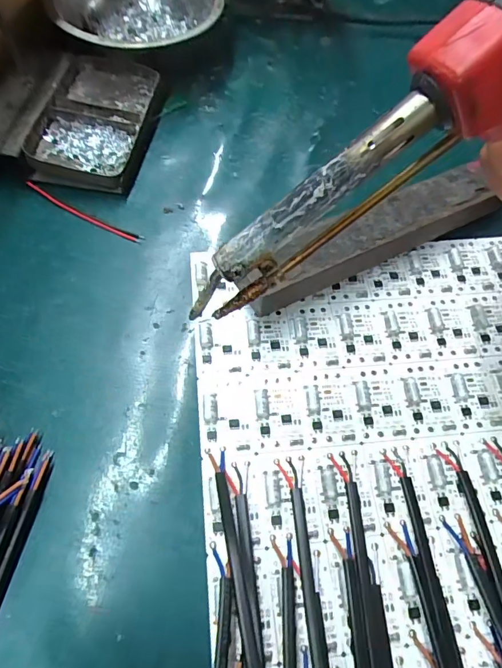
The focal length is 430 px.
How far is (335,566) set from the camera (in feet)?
0.600

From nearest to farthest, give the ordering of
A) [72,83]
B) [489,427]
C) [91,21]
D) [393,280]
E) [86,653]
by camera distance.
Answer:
[86,653] → [489,427] → [393,280] → [72,83] → [91,21]

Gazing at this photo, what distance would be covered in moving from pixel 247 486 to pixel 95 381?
0.302 feet

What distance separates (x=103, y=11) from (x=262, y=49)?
5.14 inches

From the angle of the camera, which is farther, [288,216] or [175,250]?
[175,250]

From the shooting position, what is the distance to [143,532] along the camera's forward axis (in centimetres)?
18.7

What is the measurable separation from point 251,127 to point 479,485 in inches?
10.67

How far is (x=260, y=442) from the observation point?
0.206 meters

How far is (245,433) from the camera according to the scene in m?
0.207

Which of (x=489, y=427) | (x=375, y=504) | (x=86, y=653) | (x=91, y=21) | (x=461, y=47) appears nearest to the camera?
(x=461, y=47)

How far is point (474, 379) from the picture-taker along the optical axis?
228mm

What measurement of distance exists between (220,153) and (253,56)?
0.119m

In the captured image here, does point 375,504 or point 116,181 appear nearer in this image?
point 375,504

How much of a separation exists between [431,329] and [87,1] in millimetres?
359

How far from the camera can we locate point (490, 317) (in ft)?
0.805

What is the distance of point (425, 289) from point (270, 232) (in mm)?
144

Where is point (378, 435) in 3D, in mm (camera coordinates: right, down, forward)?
(62, 49, 211)

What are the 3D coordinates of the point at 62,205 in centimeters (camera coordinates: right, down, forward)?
(-11.8, -8.1, 27.1)

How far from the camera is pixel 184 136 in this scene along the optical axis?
0.304 meters

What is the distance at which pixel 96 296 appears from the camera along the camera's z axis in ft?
0.793

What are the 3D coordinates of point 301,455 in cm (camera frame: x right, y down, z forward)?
(2.4, 5.7, 20.4)

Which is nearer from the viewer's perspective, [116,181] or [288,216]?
[288,216]

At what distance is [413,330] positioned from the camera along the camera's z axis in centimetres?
23.9
